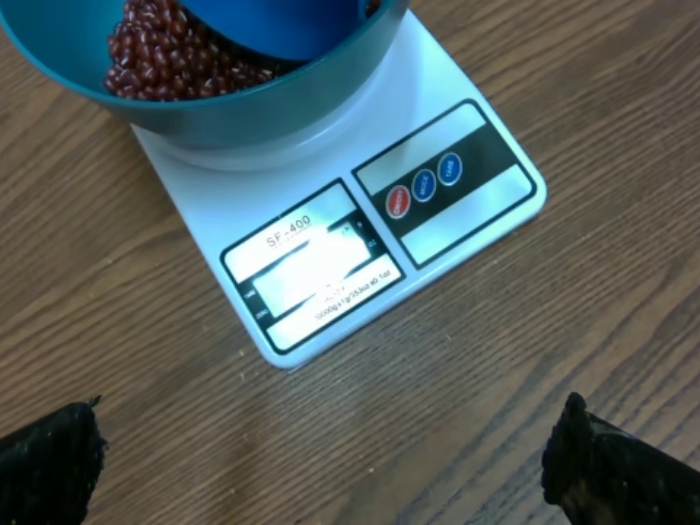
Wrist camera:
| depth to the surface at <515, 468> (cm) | 20.3 |
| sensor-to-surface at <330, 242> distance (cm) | 21.6 |
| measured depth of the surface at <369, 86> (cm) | 22.8 |
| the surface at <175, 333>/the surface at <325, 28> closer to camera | surface at <325, 28> |
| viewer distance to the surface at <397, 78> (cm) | 23.0 |
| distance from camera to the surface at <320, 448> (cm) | 21.1 |
